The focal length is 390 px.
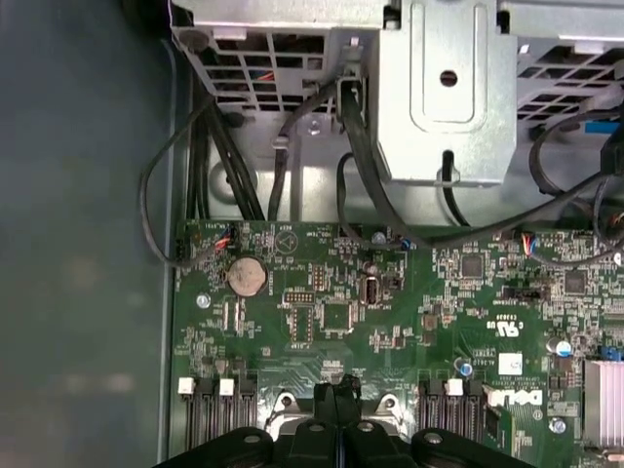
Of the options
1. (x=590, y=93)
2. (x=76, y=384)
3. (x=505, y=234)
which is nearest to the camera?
(x=76, y=384)

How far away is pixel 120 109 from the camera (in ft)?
0.500

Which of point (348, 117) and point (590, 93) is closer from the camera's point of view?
point (348, 117)

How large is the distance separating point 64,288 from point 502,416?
19.7cm

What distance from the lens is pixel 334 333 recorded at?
0.212m

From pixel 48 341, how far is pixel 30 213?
38 mm

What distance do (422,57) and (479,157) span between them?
40 mm

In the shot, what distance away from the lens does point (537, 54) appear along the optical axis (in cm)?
14.9

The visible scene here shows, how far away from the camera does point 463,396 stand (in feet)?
0.671

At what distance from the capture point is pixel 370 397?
0.211 meters

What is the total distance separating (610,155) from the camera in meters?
0.168

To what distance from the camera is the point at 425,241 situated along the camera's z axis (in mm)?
192

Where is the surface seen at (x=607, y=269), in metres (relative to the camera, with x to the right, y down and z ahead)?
(0.168, 0.017, 0.215)

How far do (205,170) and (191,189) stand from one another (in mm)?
14

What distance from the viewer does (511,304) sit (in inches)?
8.45

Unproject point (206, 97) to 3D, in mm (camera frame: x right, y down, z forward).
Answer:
(-54, -74, 200)

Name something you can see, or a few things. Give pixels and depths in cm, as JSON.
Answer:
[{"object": "metal drive cage", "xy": [448, 97], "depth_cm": 13.3}]

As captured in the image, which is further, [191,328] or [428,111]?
[191,328]
